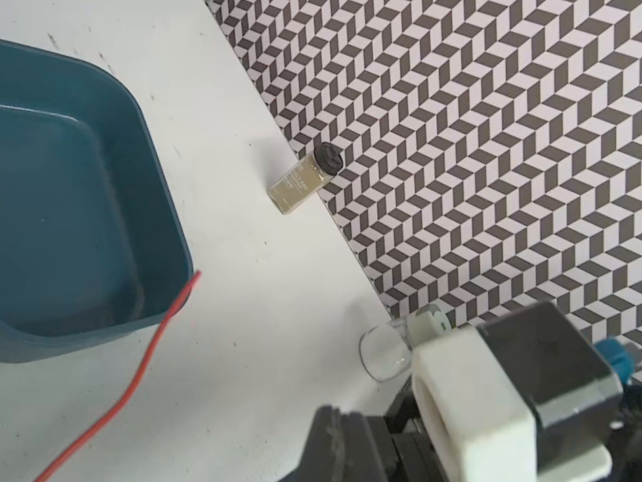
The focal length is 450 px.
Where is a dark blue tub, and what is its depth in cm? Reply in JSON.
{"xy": [63, 219], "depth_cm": 42.1}
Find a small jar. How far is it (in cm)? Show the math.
Position in the image: (320, 166)
Endpoints: (276, 206), (337, 149)
Size in pixels = sqrt((337 - 276)**2 + (206 - 149)**2) = 83 px
True size ~ 11.8 cm
Distance = focal length * true size / size in pixels = 450 * 11.8 / 83 = 64.0 cm
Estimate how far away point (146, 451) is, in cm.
36.6
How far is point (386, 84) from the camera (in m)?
0.716
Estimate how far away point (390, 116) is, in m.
0.719
